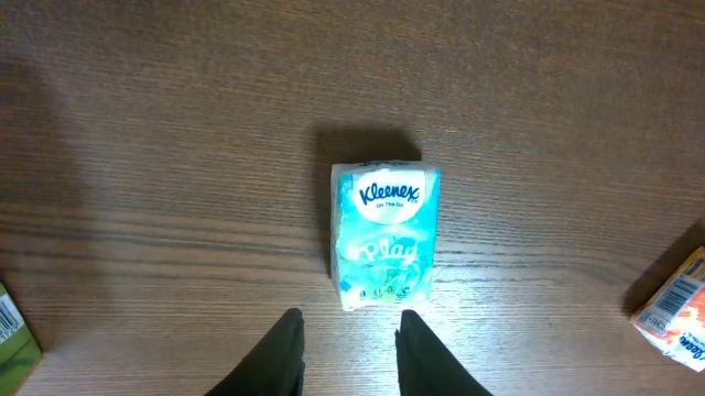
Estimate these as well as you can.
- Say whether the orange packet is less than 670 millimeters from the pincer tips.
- Yes.
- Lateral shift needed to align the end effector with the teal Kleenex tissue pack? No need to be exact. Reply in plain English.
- 17 millimeters right, roughly.
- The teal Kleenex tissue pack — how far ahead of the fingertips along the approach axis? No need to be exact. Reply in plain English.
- 82 millimeters.
